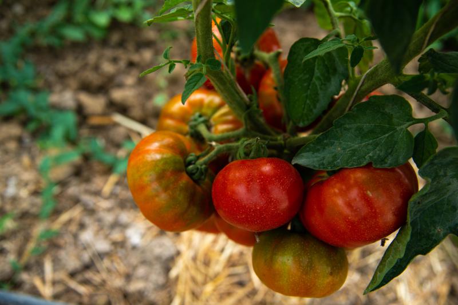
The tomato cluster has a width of 7.2in.
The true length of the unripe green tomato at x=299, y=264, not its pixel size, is 2.7in.
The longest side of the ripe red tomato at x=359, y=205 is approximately 3.1in.
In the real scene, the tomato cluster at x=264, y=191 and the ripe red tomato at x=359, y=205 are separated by 2.5in, point to point.
